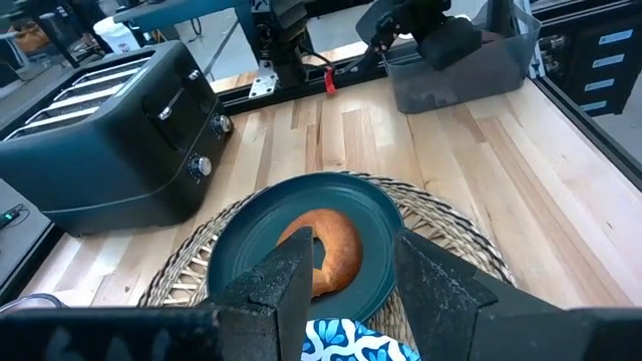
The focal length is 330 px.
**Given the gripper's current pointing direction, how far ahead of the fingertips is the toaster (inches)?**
~10.0 inches

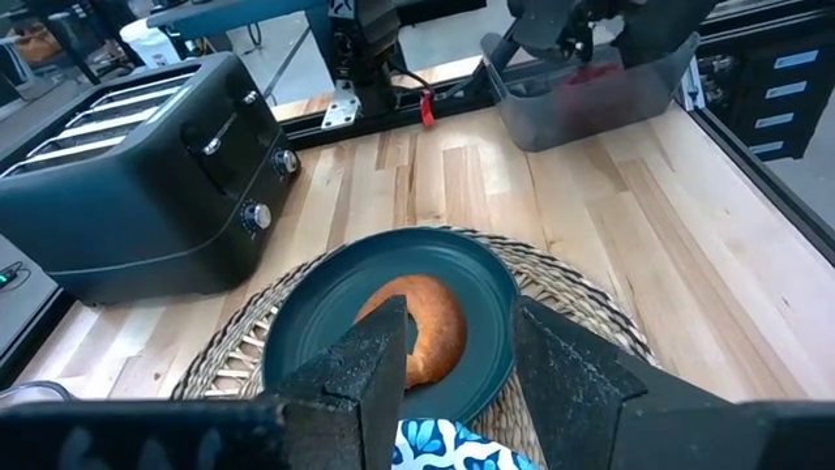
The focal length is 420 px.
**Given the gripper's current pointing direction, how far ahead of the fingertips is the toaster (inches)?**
~9.9 inches

